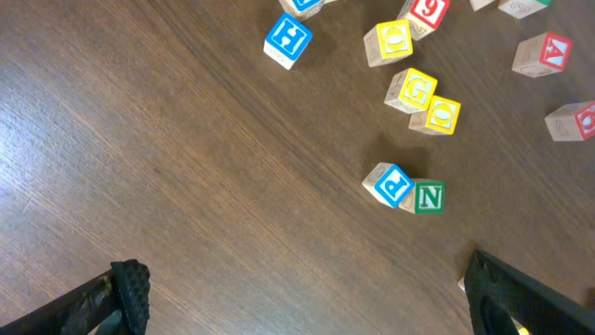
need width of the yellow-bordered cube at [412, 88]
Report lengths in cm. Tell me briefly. Just about 3.8 cm.
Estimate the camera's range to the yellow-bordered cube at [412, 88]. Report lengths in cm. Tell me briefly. That's 27.3 cm.
